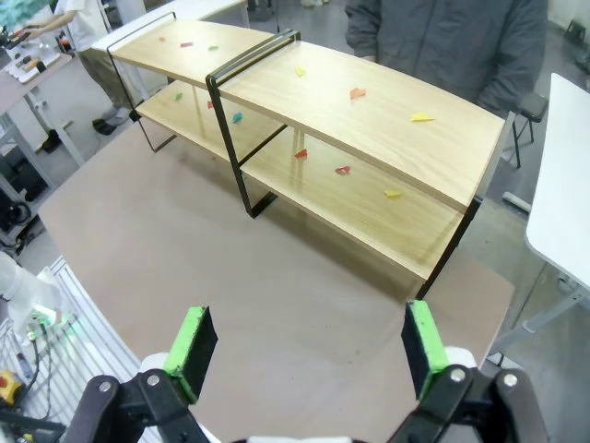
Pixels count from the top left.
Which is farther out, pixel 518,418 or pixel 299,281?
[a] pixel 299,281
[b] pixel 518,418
[a]
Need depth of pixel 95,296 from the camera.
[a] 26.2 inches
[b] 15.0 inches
[a]
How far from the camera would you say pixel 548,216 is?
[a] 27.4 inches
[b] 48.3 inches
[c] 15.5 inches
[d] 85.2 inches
[a]
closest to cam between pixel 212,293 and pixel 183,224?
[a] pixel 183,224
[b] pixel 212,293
[b]
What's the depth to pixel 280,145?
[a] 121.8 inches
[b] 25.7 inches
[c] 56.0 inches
[b]
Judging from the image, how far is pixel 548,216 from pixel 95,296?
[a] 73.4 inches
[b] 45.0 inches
[b]
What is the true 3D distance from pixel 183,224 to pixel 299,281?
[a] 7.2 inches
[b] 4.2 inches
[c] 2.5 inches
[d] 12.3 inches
[d]
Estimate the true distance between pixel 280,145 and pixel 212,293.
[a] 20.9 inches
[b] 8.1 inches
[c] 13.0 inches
[c]
